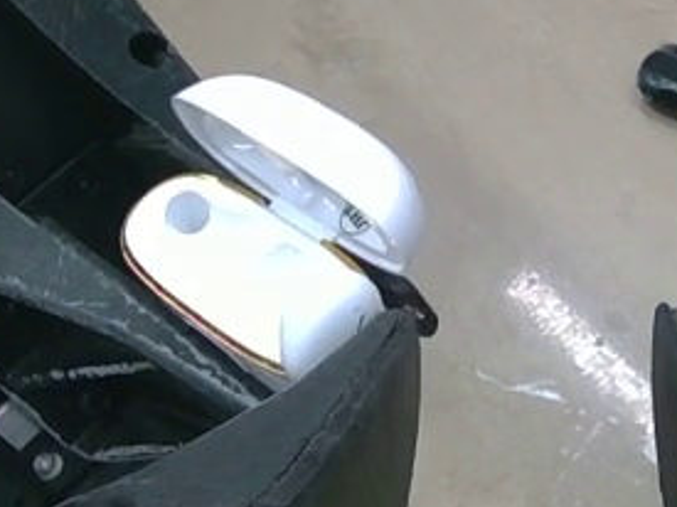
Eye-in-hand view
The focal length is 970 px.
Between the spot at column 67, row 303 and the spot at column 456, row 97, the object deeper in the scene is the spot at column 456, row 97.
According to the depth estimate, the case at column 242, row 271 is 16.7 centimeters from the camera.
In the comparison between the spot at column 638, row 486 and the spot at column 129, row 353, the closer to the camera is the spot at column 129, row 353.
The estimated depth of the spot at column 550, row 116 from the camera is 53.0 centimeters.
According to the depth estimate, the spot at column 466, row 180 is 53.0 centimeters from the camera.
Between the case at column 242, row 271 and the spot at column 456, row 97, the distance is 41.4 centimeters.
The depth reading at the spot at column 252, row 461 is 9.0 centimeters.
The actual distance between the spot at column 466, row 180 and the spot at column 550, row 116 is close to 6.0 centimeters.
